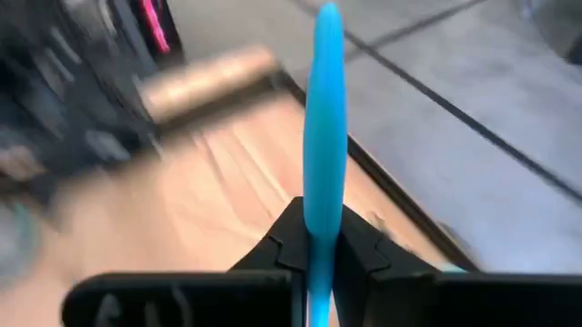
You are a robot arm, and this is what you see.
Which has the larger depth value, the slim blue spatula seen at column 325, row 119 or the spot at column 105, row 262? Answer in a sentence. The more distant is the spot at column 105, row 262.
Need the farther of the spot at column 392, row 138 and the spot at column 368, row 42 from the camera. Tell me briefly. The spot at column 368, row 42, I'd say.
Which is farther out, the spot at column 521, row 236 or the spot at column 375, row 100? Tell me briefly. The spot at column 375, row 100, by depth.
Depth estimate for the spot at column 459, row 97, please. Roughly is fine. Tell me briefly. Close to 1.9 m.
